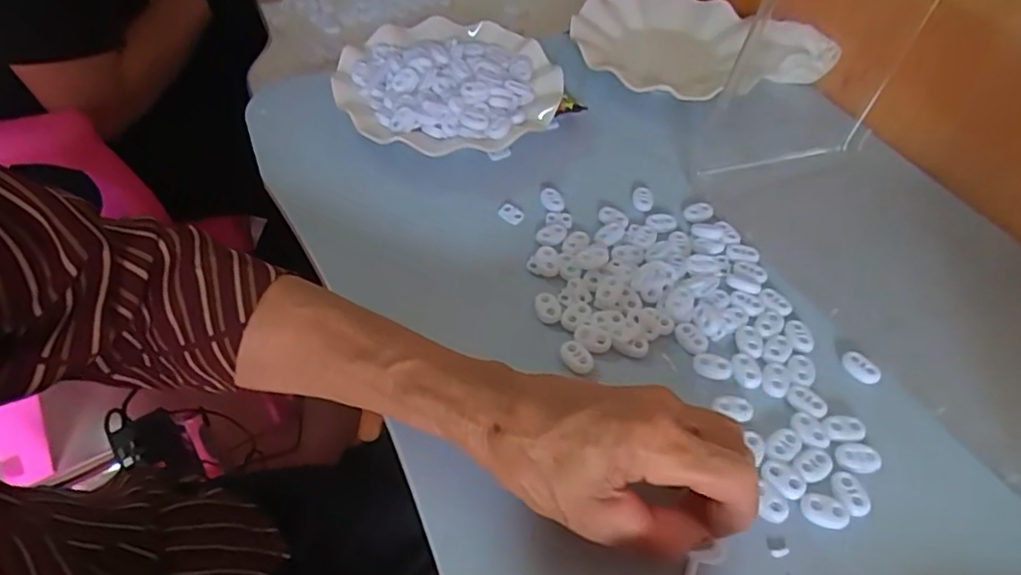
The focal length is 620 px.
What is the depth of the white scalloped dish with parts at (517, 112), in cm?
50.2
